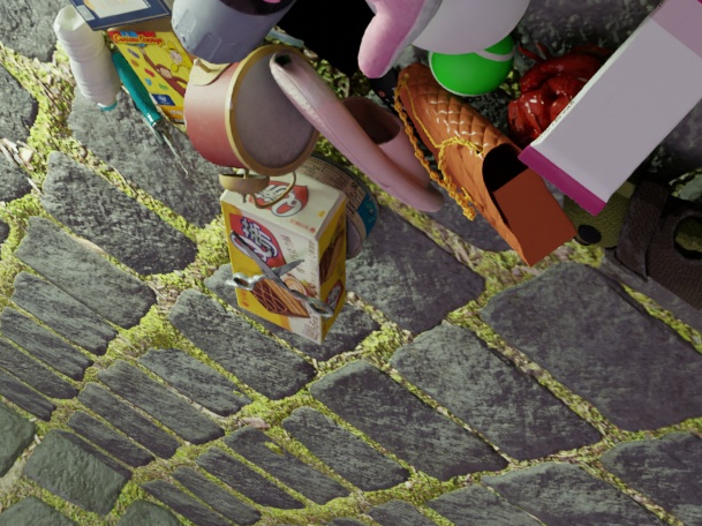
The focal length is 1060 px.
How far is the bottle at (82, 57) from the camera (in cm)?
110.3
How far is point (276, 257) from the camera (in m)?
1.06
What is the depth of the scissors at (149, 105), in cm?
109.4
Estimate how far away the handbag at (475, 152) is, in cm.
82.7
